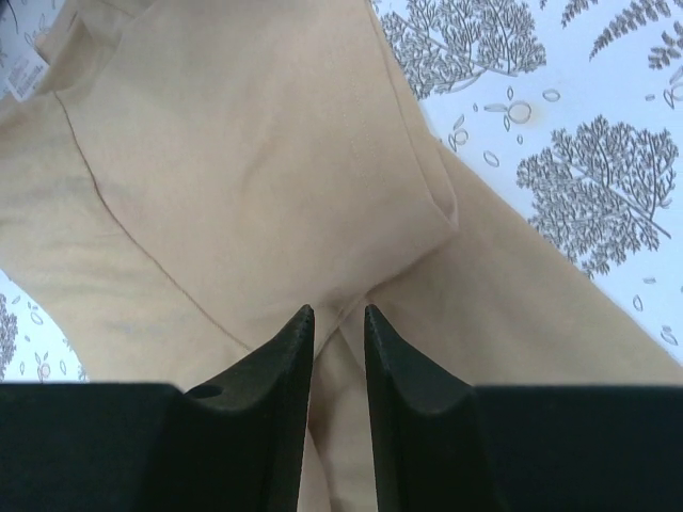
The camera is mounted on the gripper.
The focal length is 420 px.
From the viewpoint, the spot at pixel (6, 186) is farther than the spot at pixel (360, 216) by approximately 6.3 cm.
The small white label seen at (21, 66) is at a depth of 26.8 cm.
As far as I can tell, the spot at pixel (451, 106) is 18.5 cm from the camera.
From the camera's viewpoint, the closer of the spot at pixel (28, 462) and the spot at pixel (499, 96) is the spot at pixel (28, 462).
Checking the spot at pixel (323, 191) against the spot at pixel (83, 457), the one with less depth is the spot at pixel (83, 457).
